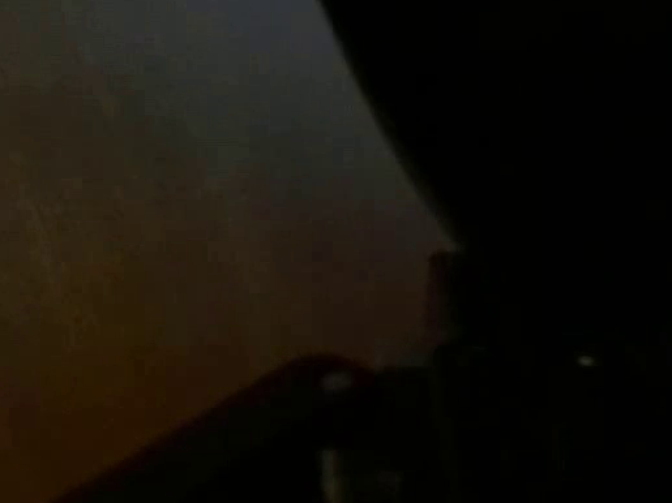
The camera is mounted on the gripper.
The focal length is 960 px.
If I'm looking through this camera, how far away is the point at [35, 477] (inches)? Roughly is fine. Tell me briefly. Relative to the camera, the point at [35, 477] sits at a depth of 14 inches.
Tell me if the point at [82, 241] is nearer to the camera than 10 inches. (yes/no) no
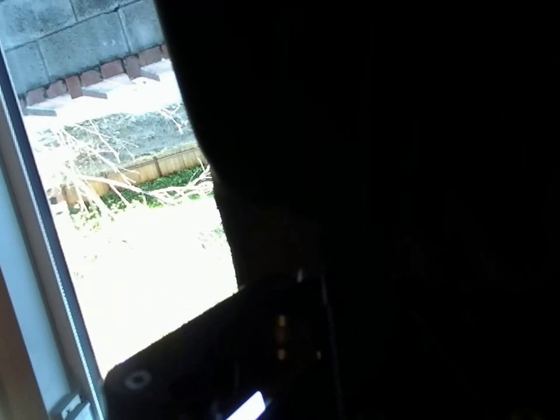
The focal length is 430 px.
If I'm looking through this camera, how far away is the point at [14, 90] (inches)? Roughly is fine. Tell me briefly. Relative to the camera, the point at [14, 90] sits at a depth of 14 inches.
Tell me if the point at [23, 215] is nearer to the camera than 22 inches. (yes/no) yes
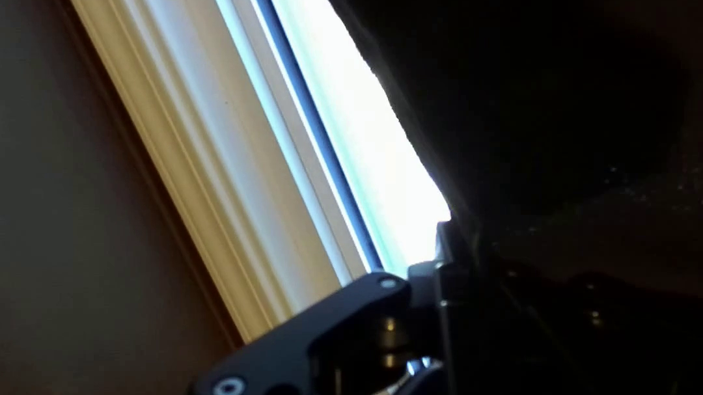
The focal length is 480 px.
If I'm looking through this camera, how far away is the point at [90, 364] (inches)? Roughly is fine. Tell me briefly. Relative to the camera, the point at [90, 364] sits at a depth of 14 inches.
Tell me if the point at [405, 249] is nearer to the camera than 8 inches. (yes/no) no
